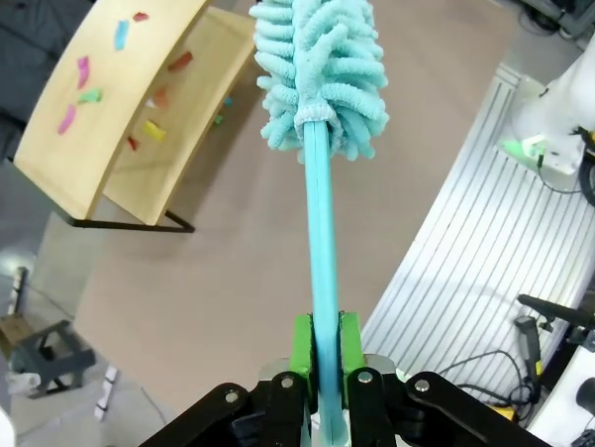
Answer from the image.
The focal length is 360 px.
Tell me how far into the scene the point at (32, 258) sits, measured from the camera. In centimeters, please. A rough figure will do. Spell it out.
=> one hundred eighty-eight centimetres
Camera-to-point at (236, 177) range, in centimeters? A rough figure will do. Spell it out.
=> seventy-two centimetres
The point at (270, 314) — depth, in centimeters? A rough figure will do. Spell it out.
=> seventy centimetres
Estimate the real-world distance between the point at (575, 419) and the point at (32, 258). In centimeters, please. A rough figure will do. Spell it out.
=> two hundred seventy-five centimetres
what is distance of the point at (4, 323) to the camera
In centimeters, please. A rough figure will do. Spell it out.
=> one hundred seventy centimetres
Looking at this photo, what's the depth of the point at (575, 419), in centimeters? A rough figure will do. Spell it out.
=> sixty centimetres
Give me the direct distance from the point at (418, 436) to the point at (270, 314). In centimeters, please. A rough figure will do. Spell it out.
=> sixty-two centimetres
